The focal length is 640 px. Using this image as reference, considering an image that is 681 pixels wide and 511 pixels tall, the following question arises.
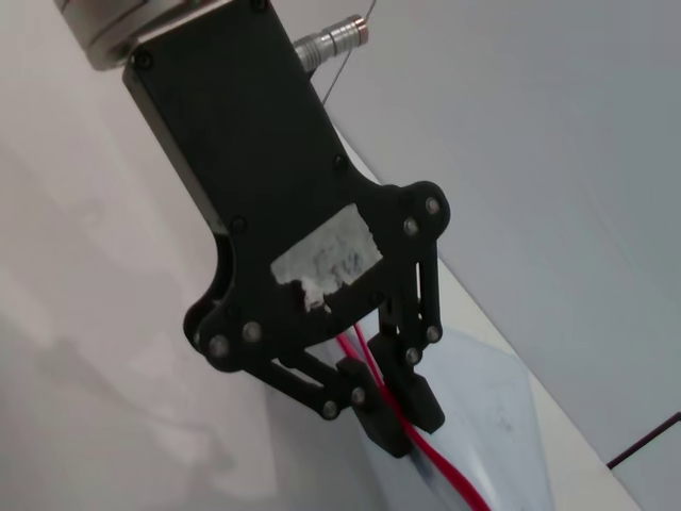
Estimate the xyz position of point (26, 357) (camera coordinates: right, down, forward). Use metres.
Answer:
(-0.149, 0.046, 0.301)

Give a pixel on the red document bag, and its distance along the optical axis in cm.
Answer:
[495,409], 43.3 cm

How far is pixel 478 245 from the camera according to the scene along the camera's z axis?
50.8 cm

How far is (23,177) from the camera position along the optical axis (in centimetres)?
37.5

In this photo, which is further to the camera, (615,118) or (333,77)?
(333,77)

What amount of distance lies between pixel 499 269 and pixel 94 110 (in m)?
0.32

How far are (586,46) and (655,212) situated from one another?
11.5cm

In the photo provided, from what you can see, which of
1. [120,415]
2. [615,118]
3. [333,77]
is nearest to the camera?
[120,415]

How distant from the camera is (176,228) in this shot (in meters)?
0.41

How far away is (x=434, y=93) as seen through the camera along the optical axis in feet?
1.71

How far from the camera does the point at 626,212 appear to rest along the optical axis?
0.41 metres

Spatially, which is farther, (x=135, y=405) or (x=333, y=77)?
(x=333, y=77)

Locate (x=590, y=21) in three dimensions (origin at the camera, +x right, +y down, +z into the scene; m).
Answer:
(0.154, -0.150, 0.414)

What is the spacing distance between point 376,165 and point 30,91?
28.1cm

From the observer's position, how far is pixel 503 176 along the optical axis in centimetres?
48.1

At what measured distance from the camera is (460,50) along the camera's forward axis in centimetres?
49.4

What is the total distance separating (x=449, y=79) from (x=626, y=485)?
0.32 meters

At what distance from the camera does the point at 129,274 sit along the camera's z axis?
14.28 inches
